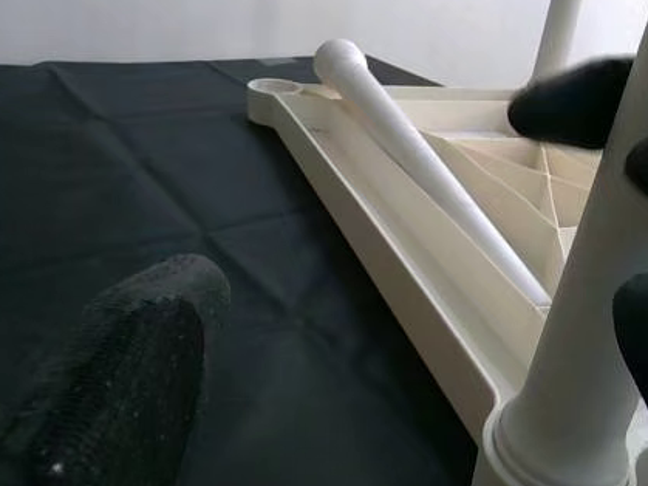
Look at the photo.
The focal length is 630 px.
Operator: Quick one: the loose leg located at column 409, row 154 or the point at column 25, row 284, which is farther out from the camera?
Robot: loose leg located at column 409, row 154
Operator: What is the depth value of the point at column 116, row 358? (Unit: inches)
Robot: 2.8
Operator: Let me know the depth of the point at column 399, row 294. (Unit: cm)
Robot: 31.1
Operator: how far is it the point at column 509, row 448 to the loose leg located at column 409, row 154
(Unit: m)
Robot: 0.237
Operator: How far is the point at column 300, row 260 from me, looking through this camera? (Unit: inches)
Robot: 13.8
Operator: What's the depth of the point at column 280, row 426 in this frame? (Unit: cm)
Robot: 24.8
